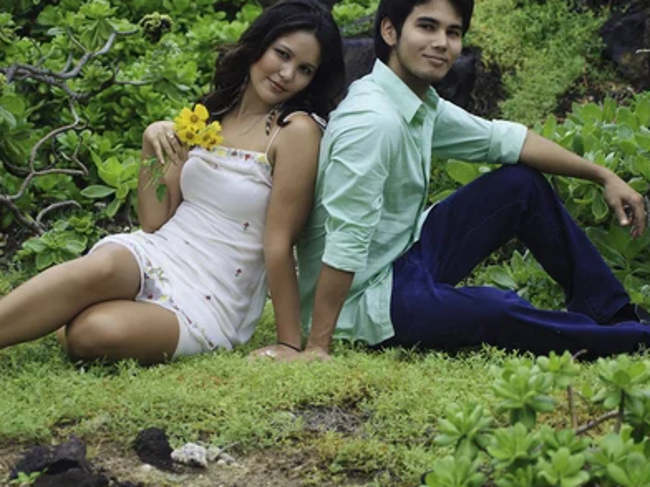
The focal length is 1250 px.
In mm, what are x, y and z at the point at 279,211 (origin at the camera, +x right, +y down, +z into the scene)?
(-144, -102, 3939)

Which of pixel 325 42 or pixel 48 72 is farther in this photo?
pixel 48 72

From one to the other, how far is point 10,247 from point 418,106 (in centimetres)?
230

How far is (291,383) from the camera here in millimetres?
3540

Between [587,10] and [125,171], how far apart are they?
2.91m

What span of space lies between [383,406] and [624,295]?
1.21 metres

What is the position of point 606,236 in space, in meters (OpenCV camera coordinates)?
(1.03, -0.03, 4.57)

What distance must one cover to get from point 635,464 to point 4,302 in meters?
2.10

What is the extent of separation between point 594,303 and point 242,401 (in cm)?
138

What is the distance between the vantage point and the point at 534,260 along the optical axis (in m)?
4.71

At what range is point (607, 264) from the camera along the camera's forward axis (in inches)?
179

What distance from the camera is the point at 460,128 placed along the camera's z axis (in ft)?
14.1

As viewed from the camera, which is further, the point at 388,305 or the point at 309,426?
the point at 388,305

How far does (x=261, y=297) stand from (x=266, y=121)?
578mm

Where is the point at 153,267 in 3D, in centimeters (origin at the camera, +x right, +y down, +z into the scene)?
(-54, 8, 394)

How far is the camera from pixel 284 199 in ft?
12.9

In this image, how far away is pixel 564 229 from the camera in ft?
13.6

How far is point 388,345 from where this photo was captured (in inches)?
160

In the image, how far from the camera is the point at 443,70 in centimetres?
405

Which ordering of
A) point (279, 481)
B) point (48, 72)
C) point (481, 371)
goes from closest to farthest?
1. point (279, 481)
2. point (481, 371)
3. point (48, 72)

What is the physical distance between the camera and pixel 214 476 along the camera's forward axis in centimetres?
306

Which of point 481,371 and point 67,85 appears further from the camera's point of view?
point 67,85

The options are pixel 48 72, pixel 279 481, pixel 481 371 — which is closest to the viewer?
pixel 279 481
